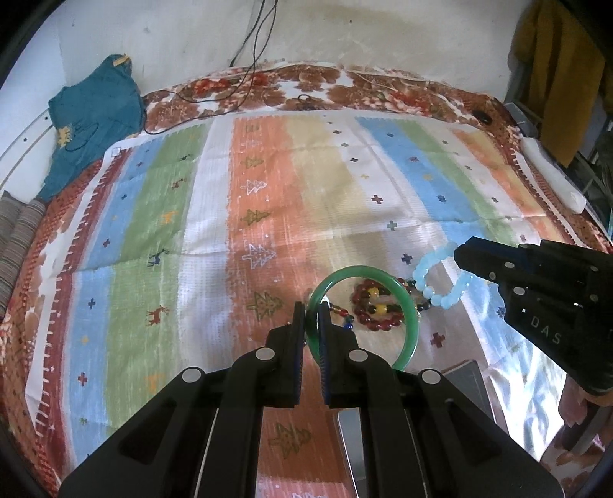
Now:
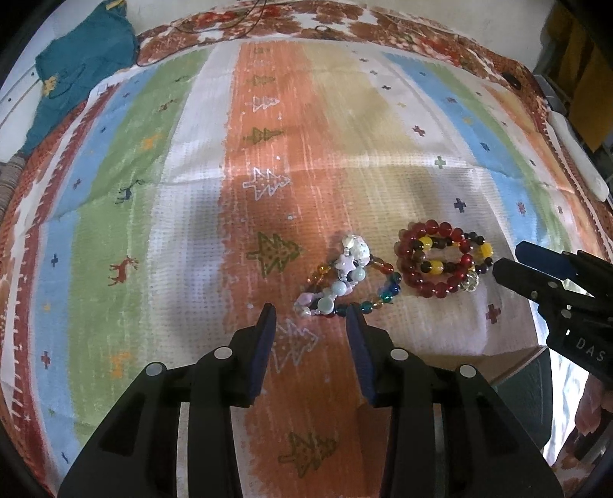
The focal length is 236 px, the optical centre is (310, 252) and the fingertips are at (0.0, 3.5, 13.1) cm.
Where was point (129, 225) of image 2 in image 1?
[160, 284]
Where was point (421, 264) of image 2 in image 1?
[368, 308]
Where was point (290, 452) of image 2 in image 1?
[276, 436]
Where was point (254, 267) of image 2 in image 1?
[252, 315]
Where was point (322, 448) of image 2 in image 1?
[300, 436]
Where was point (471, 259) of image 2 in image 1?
[413, 300]
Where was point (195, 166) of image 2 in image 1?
[207, 241]
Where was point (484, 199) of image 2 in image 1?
[432, 249]
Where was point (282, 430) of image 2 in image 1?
[270, 420]
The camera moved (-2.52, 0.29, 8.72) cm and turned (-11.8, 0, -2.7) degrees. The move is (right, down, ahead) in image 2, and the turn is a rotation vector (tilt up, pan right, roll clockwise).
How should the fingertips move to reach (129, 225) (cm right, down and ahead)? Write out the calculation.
Match in image 1: (160, 284)
Lens distortion: too large to triangulate
Depth by eye ≈ 16.8 cm
Right of the camera ≈ -16.6 cm
Down from the camera ≈ -2.5 cm
From the fingertips = (right, down, depth) - fingertips = (-16.6, -2.5, 16.8) - (0.0, 3.5, 13.1) = (-16.6, -6.0, 3.7) cm
Is that point where the fingertips would close? no
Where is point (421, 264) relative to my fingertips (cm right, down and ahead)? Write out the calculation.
Match in image 1: (368, 308)
Lens distortion: too large to triangulate
Depth by eye ≈ 17.6 cm
Right of the camera ≈ 8.9 cm
Down from the camera ≈ 0.9 cm
From the fingertips = (right, down, depth) - fingertips = (8.9, 0.9, 17.6) - (0.0, 3.5, 13.1) = (8.9, -2.6, 4.5) cm
Is that point where the fingertips would close? no
